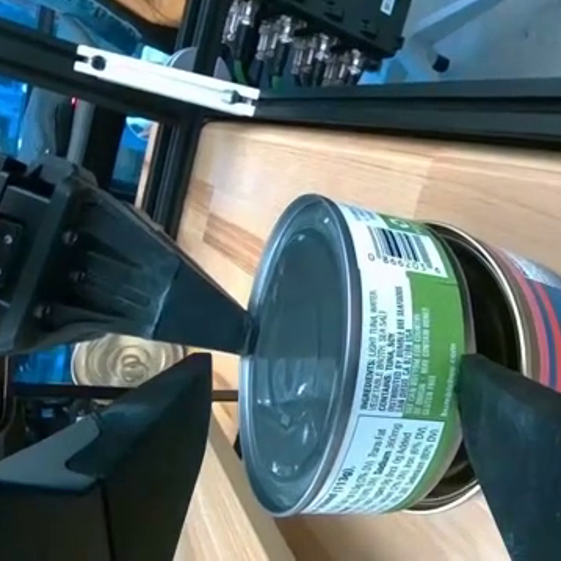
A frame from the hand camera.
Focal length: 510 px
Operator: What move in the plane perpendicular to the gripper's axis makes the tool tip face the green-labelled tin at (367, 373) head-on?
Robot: 0.6 centimetres right / 0.0 centimetres down
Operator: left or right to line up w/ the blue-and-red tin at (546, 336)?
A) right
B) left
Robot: A
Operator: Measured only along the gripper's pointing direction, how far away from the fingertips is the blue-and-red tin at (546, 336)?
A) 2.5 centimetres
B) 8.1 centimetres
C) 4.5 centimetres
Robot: A
